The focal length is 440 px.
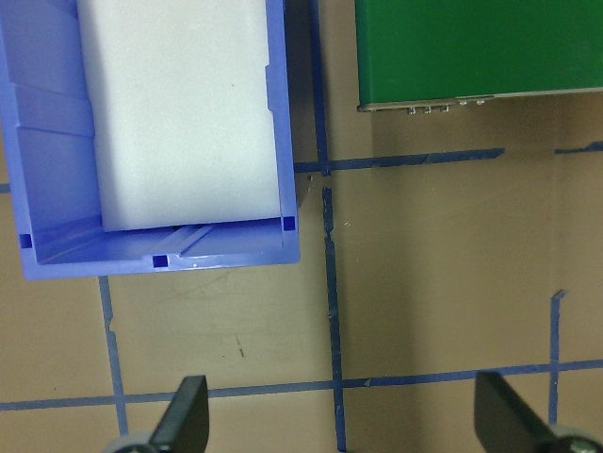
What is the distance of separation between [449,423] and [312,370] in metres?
0.167

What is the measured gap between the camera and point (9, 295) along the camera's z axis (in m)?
0.467

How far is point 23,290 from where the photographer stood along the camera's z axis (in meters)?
0.466

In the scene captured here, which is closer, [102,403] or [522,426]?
[522,426]

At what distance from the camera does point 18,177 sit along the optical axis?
0.310 metres

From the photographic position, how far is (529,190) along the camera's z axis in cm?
45.0

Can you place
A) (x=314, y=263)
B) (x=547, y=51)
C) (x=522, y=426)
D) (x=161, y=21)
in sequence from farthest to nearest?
(x=314, y=263) > (x=161, y=21) > (x=547, y=51) > (x=522, y=426)

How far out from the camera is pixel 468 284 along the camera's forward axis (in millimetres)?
466

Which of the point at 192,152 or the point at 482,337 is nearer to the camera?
the point at 192,152

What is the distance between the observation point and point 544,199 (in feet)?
1.482

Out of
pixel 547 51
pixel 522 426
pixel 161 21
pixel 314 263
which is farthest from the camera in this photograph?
pixel 314 263

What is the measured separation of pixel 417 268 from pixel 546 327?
15.8cm

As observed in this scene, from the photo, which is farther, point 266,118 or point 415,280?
point 415,280

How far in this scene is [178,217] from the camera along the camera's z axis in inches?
16.41

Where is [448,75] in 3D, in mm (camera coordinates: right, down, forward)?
(119, -126, 364)

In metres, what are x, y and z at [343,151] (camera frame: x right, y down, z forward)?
(0.039, -0.077, 0.444)

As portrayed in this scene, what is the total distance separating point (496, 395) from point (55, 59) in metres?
0.394

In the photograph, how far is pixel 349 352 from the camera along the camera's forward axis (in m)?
0.477

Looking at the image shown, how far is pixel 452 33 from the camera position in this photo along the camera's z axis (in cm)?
35.9

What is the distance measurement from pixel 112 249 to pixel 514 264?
39.5 cm

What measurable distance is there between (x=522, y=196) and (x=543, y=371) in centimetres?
19.7

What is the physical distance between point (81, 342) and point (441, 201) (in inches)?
16.33

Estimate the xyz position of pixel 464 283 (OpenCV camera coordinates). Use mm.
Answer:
(170, 60, 465)
